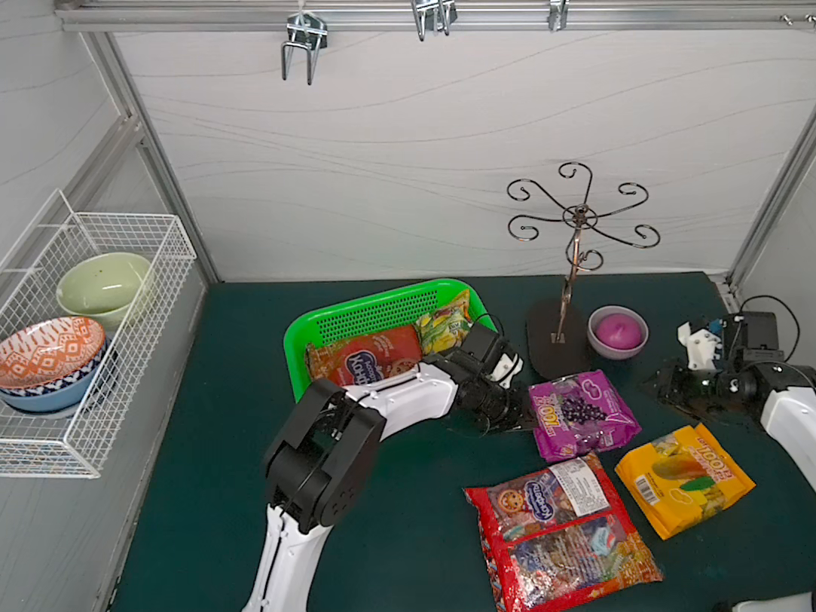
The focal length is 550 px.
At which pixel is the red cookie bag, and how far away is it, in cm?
(344, 361), 102.1 cm
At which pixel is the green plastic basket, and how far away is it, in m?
(400, 309), 1.108 m
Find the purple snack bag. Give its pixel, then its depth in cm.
(580, 416), 95.8 cm
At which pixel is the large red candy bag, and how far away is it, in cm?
(556, 539), 82.7 cm
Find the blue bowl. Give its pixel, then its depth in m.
(68, 391), 0.583 m
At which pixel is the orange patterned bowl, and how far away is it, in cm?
(44, 350), 65.0 cm
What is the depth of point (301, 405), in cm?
56.8
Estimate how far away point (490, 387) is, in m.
0.853
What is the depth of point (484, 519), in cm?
85.8
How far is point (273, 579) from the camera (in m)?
0.599
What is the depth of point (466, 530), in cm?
87.6
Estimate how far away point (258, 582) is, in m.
0.617
